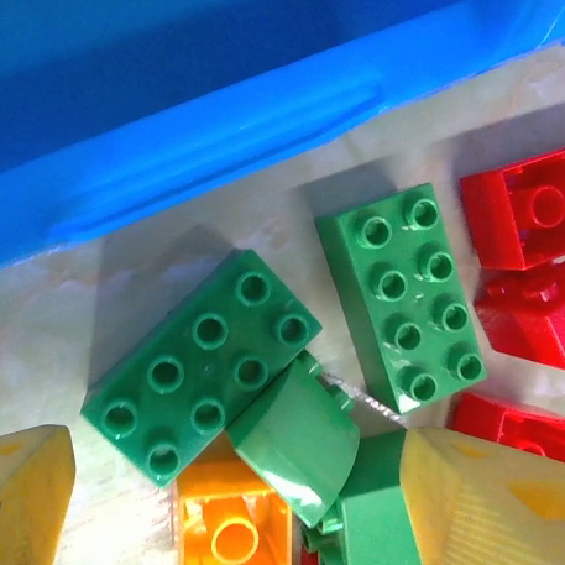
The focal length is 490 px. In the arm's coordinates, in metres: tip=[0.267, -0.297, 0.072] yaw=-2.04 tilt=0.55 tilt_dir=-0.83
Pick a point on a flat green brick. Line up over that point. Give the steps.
Flat green brick: pixel (207, 361)
Spot straight below the gripper: (208, 379)
Offset right in the image ~ 0.000 m
Offset up in the image ~ 0.004 m
Image right, in the arm's axes = (cos(yaw), sin(yaw)) = (cos(-2.04), sin(-2.04)) = (-0.452, -0.892)
Image up, in the arm's axes = (-sin(yaw), cos(yaw)) = (0.892, -0.452)
Move = offset right * image right + offset up * image up = 0.000 * (-0.452, -0.892) + 0.004 * (0.892, -0.452) = (0.004, -0.002) m
New position = tip + move = (0.267, -0.297) + (0.004, -0.002) = (0.271, -0.299) m
Length of the move = sqrt(0.004**2 + (-0.002)**2) = 0.004 m
Lined up already (within 0.02 m)? 0.004 < 0.02, so yes
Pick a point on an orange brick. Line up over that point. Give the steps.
Orange brick: pixel (231, 528)
Spot straight below the gripper: (208, 379)
Offset right in the image ~ 0.008 m
Offset up in the image ~ -0.043 m
Image right, in the arm's axes = (cos(yaw), sin(yaw)) = (cos(-2.04), sin(-2.04)) = (-0.452, -0.892)
Image up, in the arm's axes = (-sin(yaw), cos(yaw)) = (0.892, -0.452)
Move = offset right * image right + offset up * image up = 0.008 * (-0.452, -0.892) + (-0.043) * (0.892, -0.452) = (-0.042, 0.012) m
New position = tip + move = (0.267, -0.297) + (-0.042, 0.012) = (0.225, -0.285) m
Length of the move = sqrt((-0.042)**2 + 0.012**2) = 0.044 m
Lined up already (within 0.02 m)? 0.044 >= 0.02, so no
